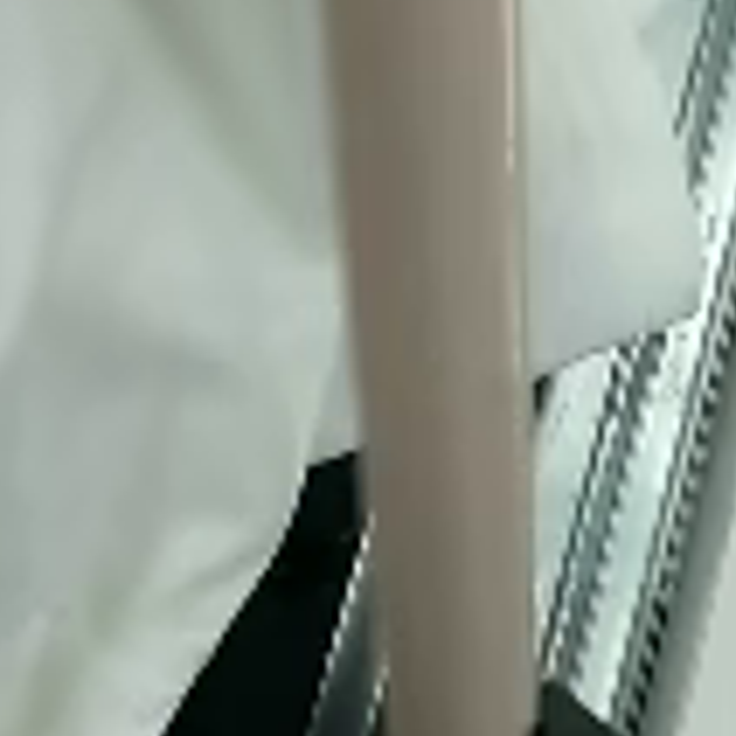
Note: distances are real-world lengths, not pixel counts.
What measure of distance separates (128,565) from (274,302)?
0.05m

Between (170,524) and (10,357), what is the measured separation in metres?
0.04

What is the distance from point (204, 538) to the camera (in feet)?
0.85

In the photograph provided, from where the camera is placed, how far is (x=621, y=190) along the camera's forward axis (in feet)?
1.03

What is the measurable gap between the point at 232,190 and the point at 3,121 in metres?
0.04

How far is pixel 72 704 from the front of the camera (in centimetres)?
24.8

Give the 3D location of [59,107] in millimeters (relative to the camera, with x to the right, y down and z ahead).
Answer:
(-45, -38, 250)

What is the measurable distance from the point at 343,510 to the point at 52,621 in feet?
0.23

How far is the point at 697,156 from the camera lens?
1.115 feet

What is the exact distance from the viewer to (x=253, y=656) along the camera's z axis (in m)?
0.30

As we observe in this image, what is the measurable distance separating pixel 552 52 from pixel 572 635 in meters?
0.11

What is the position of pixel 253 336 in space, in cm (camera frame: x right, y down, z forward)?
(-1.8, -0.5, 26.5)

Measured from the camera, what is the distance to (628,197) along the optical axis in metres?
0.31

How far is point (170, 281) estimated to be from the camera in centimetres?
25.8

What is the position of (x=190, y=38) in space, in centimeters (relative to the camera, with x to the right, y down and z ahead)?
(-2.7, -5.1, 26.4)

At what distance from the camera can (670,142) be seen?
317mm

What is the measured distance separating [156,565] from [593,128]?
11.9 cm

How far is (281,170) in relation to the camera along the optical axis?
268mm
